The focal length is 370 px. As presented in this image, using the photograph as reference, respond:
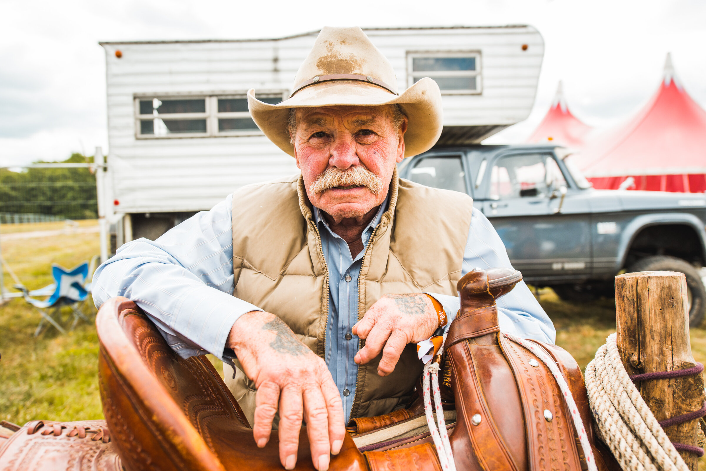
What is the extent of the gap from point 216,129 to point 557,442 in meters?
4.96

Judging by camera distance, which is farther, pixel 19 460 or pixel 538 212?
pixel 538 212

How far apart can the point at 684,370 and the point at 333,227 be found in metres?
1.08

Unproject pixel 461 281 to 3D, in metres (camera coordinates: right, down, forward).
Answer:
(0.26, 0.11, 0.88)

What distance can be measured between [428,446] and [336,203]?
79 cm

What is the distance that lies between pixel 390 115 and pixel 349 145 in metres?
0.22

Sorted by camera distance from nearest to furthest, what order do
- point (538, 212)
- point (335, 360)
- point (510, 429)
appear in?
point (510, 429) < point (335, 360) < point (538, 212)

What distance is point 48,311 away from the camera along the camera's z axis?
5219mm

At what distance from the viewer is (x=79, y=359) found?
11.5 ft

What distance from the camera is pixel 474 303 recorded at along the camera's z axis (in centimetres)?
87

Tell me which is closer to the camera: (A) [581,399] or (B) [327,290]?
(A) [581,399]

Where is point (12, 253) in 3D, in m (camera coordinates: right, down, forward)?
(-11.22, 0.61, 12.03)

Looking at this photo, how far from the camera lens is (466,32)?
4.63 m

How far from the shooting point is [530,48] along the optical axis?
15.0 ft

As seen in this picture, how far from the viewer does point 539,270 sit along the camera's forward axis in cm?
416

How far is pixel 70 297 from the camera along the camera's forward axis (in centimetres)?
432

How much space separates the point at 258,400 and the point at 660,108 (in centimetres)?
1186

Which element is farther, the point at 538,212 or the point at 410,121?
the point at 538,212

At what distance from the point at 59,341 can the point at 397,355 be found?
4616 millimetres

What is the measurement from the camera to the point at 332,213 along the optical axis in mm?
1309

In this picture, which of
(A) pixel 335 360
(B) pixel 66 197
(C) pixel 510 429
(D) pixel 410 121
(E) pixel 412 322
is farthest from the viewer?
(B) pixel 66 197

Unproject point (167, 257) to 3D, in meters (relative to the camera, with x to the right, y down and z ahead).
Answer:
(-0.62, 0.08, 1.23)

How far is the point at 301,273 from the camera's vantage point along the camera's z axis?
1.30 meters
